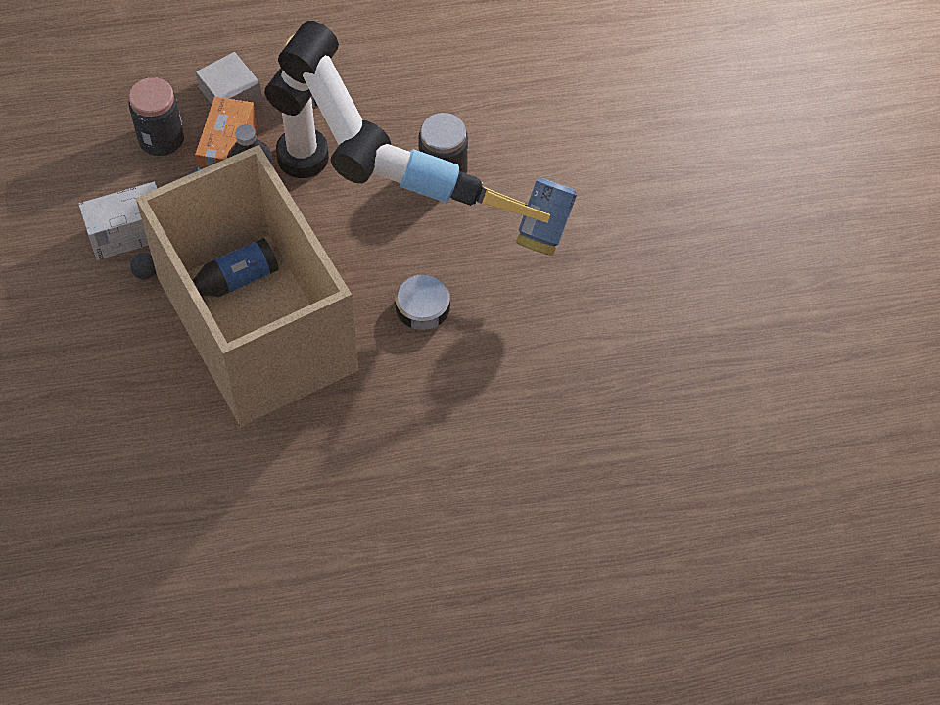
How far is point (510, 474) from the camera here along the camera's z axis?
2534 millimetres

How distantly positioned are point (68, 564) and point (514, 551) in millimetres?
640

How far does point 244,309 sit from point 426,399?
0.325 metres

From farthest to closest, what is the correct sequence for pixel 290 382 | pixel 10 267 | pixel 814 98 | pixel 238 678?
1. pixel 814 98
2. pixel 10 267
3. pixel 290 382
4. pixel 238 678

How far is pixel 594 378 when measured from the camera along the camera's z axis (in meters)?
2.616

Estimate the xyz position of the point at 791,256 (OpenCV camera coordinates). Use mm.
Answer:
(512, -153, 2731)

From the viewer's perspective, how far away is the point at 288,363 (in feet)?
8.178

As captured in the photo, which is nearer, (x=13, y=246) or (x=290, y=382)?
(x=290, y=382)

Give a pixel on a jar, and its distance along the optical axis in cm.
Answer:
(445,139), 270.7 cm

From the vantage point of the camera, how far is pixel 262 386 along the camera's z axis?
250.7 centimetres

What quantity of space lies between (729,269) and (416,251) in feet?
1.631

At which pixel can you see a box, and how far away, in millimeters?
(116,221), 2664 millimeters

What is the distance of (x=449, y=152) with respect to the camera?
271.0 cm

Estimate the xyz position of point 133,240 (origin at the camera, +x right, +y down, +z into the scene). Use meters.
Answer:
(-0.530, -0.177, 2.704)

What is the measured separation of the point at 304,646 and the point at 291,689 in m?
0.064

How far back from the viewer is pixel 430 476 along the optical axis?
2.531m

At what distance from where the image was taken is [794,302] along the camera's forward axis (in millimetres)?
2688

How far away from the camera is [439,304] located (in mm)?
2639
